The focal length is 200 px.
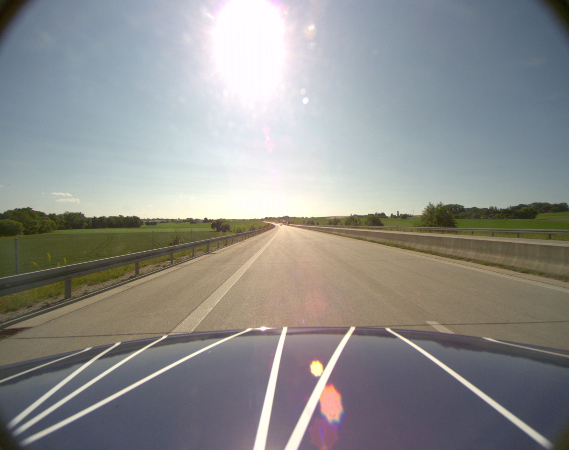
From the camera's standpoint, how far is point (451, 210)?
32.2 meters

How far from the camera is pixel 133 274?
721 cm

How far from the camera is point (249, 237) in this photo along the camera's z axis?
2563 centimetres

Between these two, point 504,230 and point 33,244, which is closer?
point 504,230

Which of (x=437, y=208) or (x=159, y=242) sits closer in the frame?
(x=437, y=208)

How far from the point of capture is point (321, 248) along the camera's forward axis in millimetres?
12889

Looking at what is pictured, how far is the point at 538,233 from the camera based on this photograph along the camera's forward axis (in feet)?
50.6

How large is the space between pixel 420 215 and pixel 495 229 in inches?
670

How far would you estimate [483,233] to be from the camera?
849 inches

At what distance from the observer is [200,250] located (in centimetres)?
1301

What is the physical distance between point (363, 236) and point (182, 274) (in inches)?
598

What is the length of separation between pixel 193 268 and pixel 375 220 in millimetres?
57430

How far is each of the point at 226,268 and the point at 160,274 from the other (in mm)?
2303

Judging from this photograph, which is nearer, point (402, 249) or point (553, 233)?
point (402, 249)

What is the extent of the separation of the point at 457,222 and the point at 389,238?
2848cm

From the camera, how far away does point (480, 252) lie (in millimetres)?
7168

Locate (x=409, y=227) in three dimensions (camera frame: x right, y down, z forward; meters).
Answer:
(19.61, 0.11, 31.65)

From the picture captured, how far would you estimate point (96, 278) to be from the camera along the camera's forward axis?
5.02 m

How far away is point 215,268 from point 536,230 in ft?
77.7

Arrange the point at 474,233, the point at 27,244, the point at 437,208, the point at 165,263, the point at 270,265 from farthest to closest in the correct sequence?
the point at 27,244 → the point at 437,208 → the point at 474,233 → the point at 165,263 → the point at 270,265

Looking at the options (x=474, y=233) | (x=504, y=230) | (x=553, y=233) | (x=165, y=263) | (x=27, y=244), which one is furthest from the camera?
(x=27, y=244)

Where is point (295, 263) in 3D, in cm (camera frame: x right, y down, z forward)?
(41, 154, 861)

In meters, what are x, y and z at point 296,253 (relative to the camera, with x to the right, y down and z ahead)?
(0.60, 1.47, 11.09)
